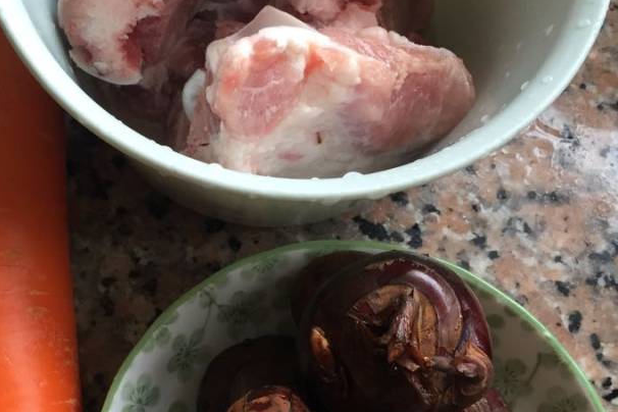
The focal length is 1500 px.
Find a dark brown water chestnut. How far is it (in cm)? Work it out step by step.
Pixel: (394, 343)
Edge pixels: (298, 343), (490, 346)
Apparent span = sqrt((490 - 298)^2 + (346 - 343)^2) = 192 px
Actual span ≈ 4.4 cm
Depth = focal length * actual span / apparent span = 1500 * 4.4 / 192 = 34.4 cm
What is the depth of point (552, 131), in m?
0.429
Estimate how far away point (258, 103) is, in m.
0.344
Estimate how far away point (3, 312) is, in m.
0.381
